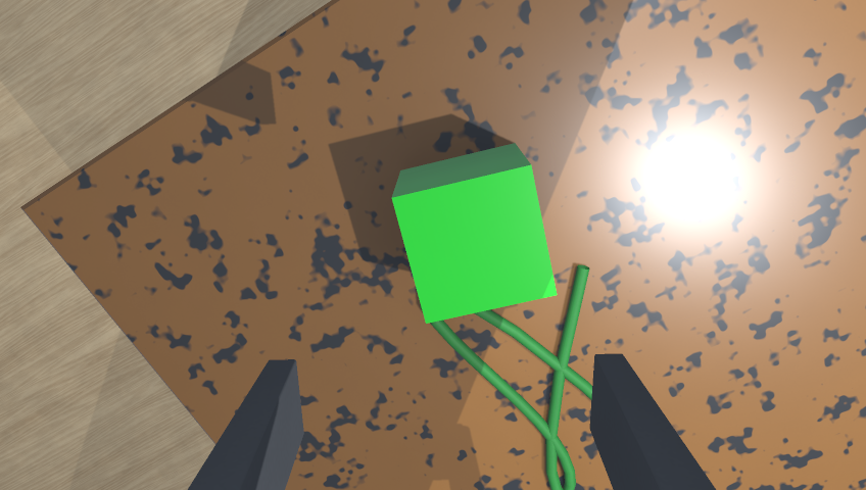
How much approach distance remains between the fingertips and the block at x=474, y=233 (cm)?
10.9 cm.
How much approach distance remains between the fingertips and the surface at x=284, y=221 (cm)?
15.8 cm.
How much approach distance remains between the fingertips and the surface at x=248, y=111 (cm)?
15.9 cm.
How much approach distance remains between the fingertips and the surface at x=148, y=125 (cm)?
16.0 cm.
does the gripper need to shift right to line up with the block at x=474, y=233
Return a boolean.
True
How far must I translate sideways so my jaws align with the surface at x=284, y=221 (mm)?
Left 68 mm.
